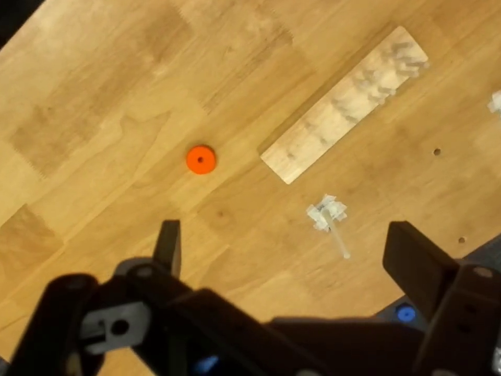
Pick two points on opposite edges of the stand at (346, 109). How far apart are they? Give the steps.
Actual size ≈ 5.4 cm
Edge pixels: (329, 89), (358, 122)
Size in pixels = √((358 - 329)² + (122 - 89)²) = 44 px
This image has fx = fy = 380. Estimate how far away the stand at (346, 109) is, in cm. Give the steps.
Depth = focal length · actual size / size in pixels = 380 · 5.4 / 44 = 46.6 cm
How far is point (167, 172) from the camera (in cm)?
49.9
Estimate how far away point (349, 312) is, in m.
0.560
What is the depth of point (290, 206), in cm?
51.1
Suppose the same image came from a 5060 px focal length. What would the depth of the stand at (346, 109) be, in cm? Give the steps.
Depth = focal length · actual size / size in pixels = 5060 · 5.4 / 44 = 621.0 cm
